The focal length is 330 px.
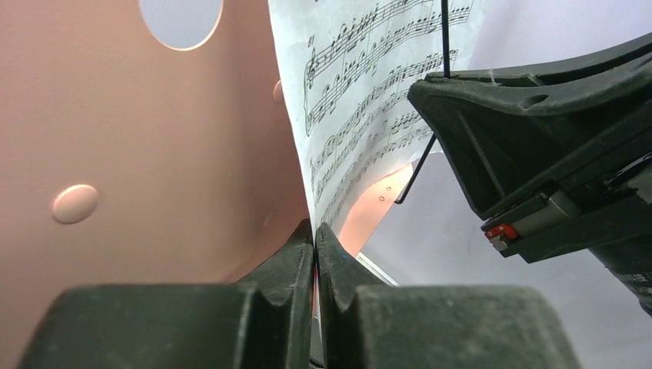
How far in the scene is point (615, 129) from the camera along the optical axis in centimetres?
9.4

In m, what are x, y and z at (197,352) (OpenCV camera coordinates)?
(-0.011, 0.015, 0.030)

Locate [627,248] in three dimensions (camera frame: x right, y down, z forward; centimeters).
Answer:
(10.0, 2.0, 10.7)

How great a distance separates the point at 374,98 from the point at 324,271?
113 mm

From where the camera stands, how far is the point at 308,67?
0.325 feet

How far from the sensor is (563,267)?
51.8 cm

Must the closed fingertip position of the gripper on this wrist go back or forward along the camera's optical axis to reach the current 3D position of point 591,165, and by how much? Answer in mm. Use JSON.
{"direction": "back", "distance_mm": 45}

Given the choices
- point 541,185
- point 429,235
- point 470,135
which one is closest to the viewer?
point 541,185

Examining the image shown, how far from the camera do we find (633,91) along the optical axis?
0.303 feet

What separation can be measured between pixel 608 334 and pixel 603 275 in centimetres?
11.7

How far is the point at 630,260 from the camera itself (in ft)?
0.358

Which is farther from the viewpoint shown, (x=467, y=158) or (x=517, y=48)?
(x=517, y=48)

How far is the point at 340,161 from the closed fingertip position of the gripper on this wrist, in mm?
33

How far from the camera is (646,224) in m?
0.095

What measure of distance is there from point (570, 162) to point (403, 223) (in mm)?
579

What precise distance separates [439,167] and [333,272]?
529 mm

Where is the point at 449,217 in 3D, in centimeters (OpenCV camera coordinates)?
(23.5, 5.5, 60.3)

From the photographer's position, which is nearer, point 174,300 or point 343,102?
point 174,300

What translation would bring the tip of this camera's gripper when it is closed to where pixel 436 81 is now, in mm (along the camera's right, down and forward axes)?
(63, -73, 24)

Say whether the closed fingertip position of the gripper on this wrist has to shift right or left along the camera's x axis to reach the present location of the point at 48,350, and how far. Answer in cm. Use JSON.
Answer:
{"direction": "left", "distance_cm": 2.2}

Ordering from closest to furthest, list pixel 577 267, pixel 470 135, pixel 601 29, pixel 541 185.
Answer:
pixel 541 185, pixel 470 135, pixel 601 29, pixel 577 267

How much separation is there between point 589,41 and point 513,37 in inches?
3.14

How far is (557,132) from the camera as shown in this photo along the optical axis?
12.0 centimetres

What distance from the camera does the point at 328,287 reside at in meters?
0.077

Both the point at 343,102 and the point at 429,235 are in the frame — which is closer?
the point at 343,102

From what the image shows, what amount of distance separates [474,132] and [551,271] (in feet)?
1.673

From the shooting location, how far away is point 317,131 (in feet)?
0.391
